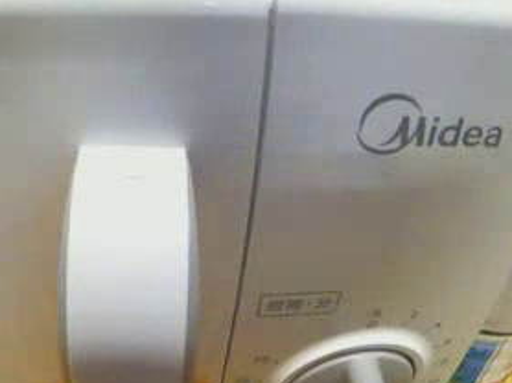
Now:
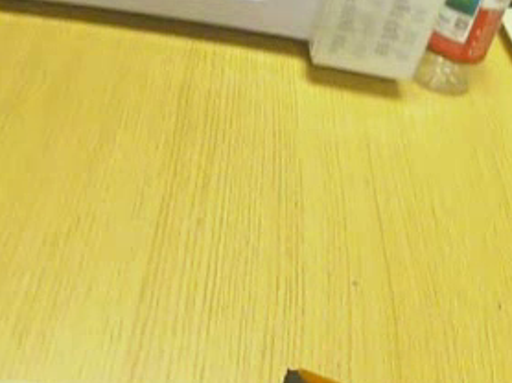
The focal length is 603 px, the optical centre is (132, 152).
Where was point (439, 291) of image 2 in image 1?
out of view
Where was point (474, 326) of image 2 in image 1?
out of view
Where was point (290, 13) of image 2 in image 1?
out of view
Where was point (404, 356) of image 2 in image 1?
out of view
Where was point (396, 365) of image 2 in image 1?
out of view
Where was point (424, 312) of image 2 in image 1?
out of view
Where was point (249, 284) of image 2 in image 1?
out of view
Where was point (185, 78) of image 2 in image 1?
out of view
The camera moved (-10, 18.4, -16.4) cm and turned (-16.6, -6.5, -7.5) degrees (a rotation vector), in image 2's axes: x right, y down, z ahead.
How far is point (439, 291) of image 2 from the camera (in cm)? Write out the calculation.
Match in image 1: out of view, so can't triangulate
Depth ≈ 28.9 cm
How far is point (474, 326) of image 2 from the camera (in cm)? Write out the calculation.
Match in image 1: out of view, so can't triangulate
Depth ≈ 27.1 cm
